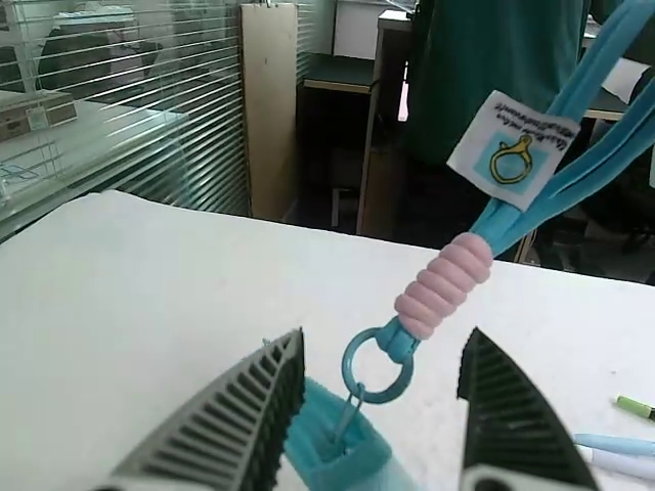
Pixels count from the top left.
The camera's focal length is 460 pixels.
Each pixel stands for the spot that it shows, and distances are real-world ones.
The distance separating the spot at (332, 208) and the spot at (151, 40) is roughly 1.344 metres.
From the viewpoint of this photo, the spot at (270, 45) is 1.260 metres away.
Seen from the camera, the spot at (68, 476) lies at a depth of 0.331 metres.
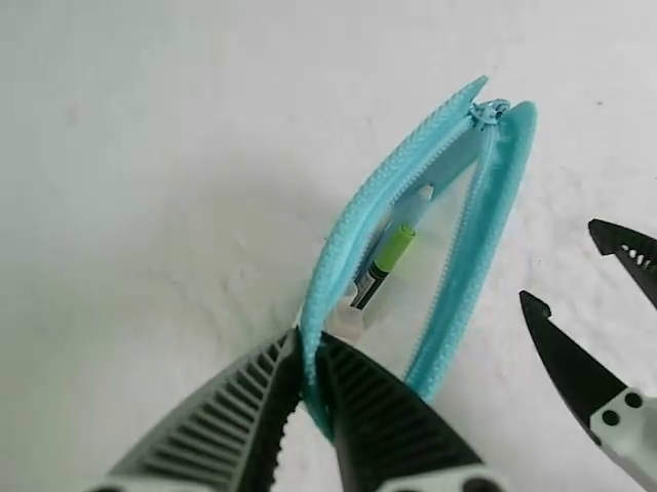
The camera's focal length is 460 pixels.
The distance separating the spot at (198, 334) and the spot at (397, 81) is roughly 0.254 metres.
From the viewpoint of this photo, the spot at (397, 81) is 0.382 metres away.
Seen from the camera, the spot at (597, 311) lies at a depth of 0.311 metres.
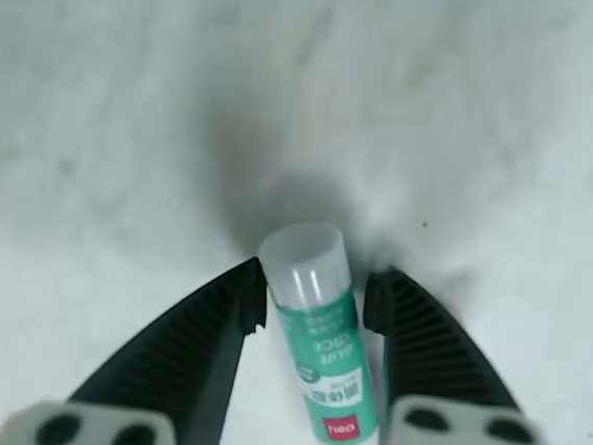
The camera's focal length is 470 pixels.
The distance separating the glue stick at (314, 337) and the spot at (88, 147) is roughly 0.083 metres.
From the viewpoint of this photo, the glue stick at (314, 337) is 0.132 metres away.
Seen from the camera, the spot at (167, 442) lies at a depth of 0.075 metres.
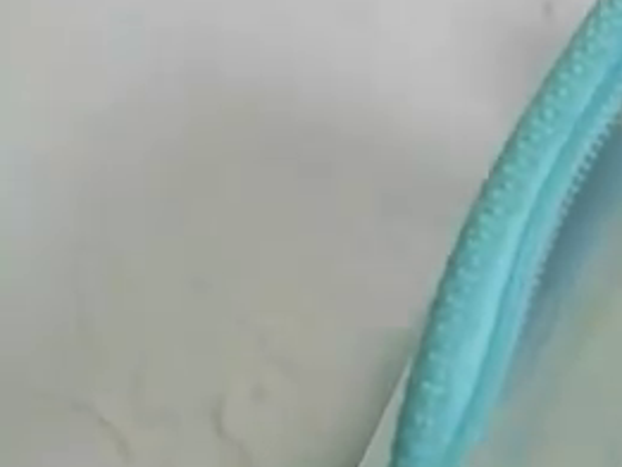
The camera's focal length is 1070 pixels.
The distance separating the spot at (48, 277) and the spot at (79, 418) is roughly 0.046 metres.
From the viewpoint of this photo, the spot at (263, 327) is 0.329 metres away.
Seen from the camera, the spot at (48, 277) lies at a depth of 0.349 metres.
